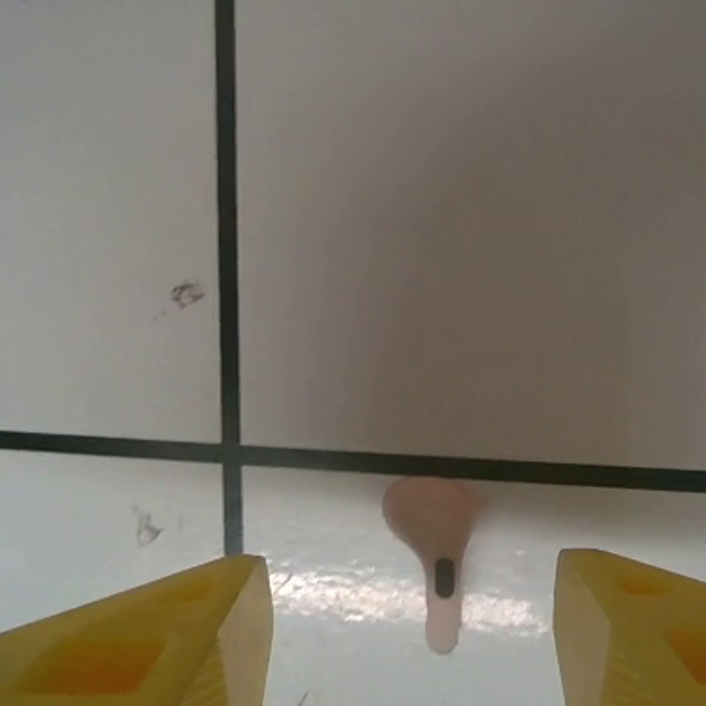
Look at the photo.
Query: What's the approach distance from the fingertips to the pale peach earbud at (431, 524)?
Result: 0.028 metres
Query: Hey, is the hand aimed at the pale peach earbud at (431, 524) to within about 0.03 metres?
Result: Yes
